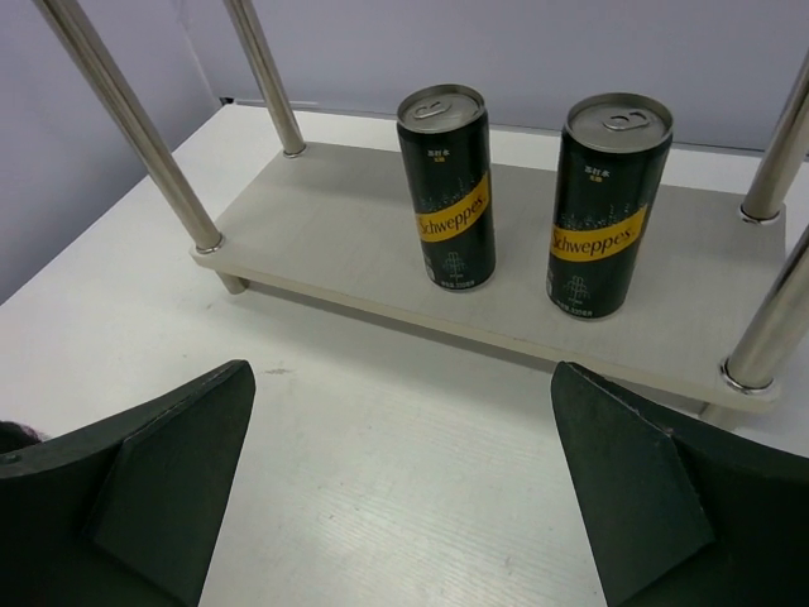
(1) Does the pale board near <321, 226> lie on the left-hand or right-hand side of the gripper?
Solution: left
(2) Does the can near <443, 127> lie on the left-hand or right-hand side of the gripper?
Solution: right
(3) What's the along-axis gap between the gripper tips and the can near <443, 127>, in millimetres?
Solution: around 184 mm
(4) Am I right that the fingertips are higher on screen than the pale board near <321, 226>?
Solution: no
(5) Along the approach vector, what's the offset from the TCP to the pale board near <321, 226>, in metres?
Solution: around 0.283 m
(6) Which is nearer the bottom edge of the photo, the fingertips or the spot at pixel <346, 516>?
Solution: the spot at pixel <346, 516>
